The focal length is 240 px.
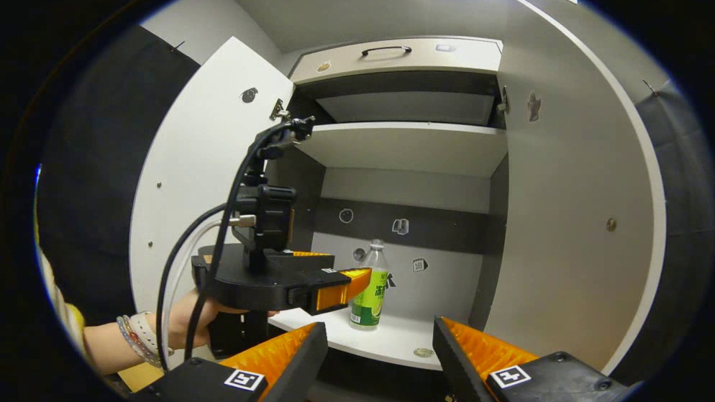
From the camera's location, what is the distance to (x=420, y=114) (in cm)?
59.6

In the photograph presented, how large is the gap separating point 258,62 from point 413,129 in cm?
38.5

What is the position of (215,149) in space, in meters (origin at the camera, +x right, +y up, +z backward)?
(-0.258, 0.112, -0.351)

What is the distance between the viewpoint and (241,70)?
1.165 feet

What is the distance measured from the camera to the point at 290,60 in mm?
1452

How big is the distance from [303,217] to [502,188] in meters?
0.502

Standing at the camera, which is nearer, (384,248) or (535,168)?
(535,168)

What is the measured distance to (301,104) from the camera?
0.558 meters

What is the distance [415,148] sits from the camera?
469 millimetres

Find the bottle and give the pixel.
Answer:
[375, 285]

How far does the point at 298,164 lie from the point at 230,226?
0.886 feet

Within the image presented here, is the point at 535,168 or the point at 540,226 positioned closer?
the point at 540,226

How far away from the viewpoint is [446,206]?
54.9 cm

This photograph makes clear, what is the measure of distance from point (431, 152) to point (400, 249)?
28.5cm

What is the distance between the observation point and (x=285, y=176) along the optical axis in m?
0.549

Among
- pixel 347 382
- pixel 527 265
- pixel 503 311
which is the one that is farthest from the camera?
pixel 347 382

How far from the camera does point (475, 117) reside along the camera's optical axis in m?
0.533

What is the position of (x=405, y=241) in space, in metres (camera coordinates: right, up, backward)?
(0.121, -0.116, -0.566)
